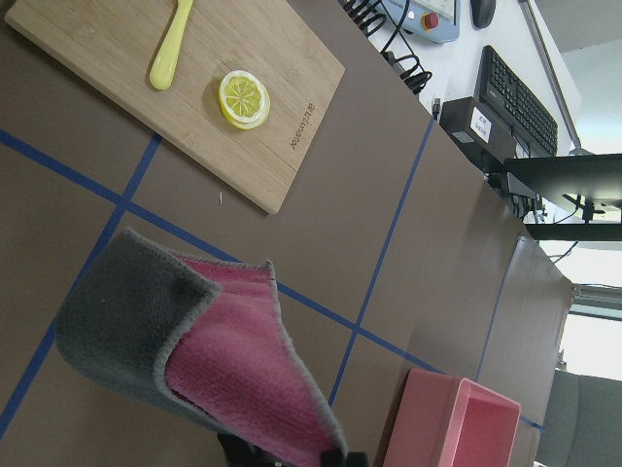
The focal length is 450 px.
What's farther from the viewpoint: point (493, 102) or point (392, 369)? Answer in JSON.
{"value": "point (493, 102)"}
Tell me the distance from the viewpoint to point (58, 201). In inches, please. Answer in JSON.
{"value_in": 16.5}
How far away does point (455, 31) sit from the point where this was shot? In inches, please. Answer in JSON.
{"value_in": 38.7}
depth of point (265, 157)
In inches, please. Answer in JSON.
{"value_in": 21.8}
What's the length of the vector from point (58, 201) to point (250, 410)? In inches, please. Answer in JSON.
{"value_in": 12.8}
Tell me how far into the scene point (600, 234) sits, measured from the camera. In inches, please. Answer in JSON.
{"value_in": 39.8}
Guess how far point (250, 410) is from the lens. In inches, please. Answer in JSON.
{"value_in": 7.6}
